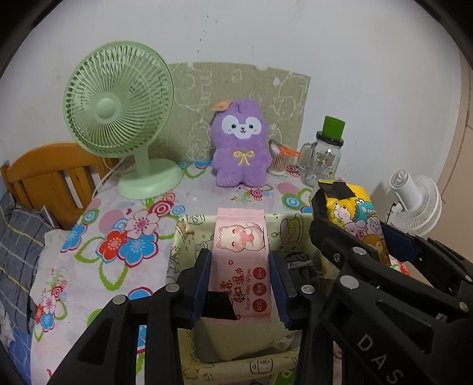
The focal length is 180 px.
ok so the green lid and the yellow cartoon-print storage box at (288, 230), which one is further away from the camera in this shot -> green lid
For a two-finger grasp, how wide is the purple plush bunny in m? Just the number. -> 0.119
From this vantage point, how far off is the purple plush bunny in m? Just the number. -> 0.378
